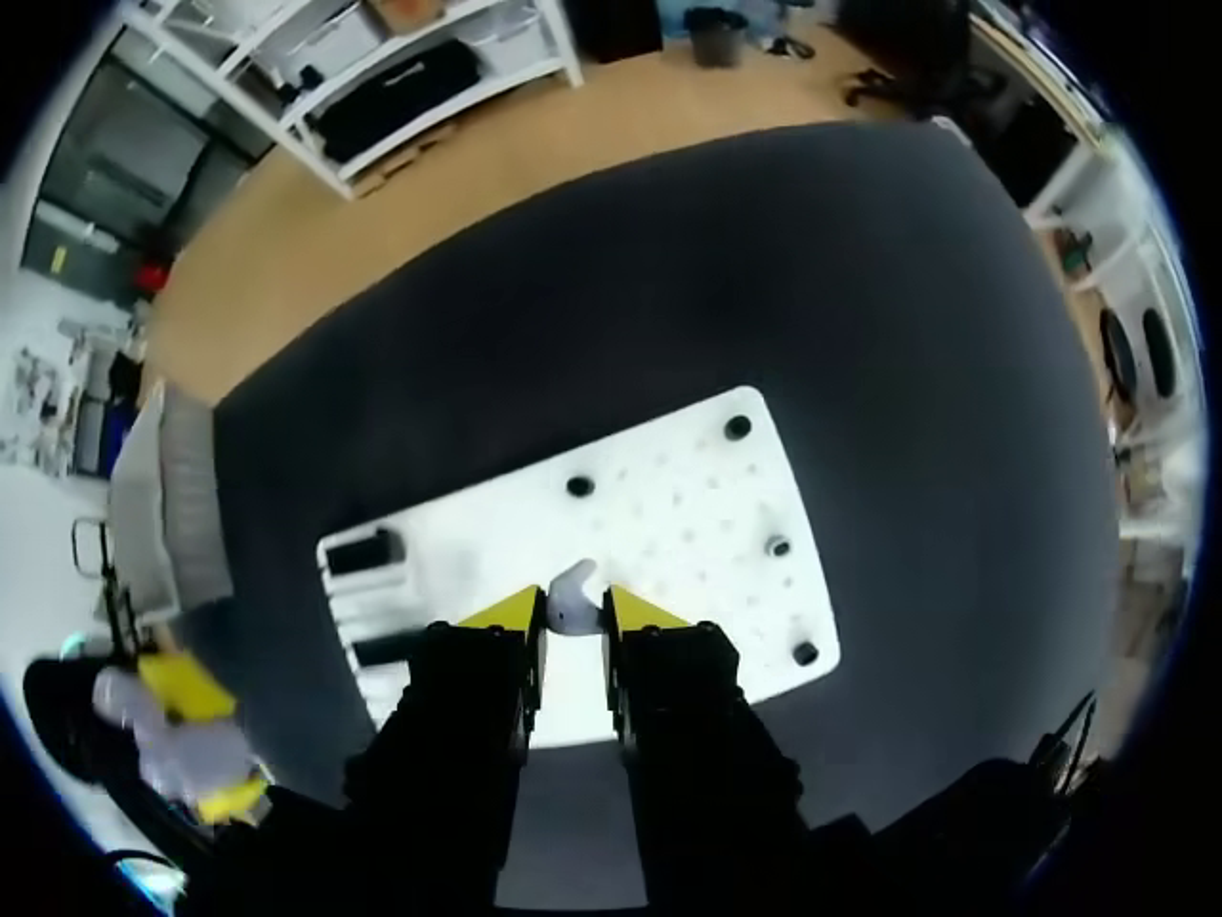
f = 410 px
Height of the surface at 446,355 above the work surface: 0.0 inches.
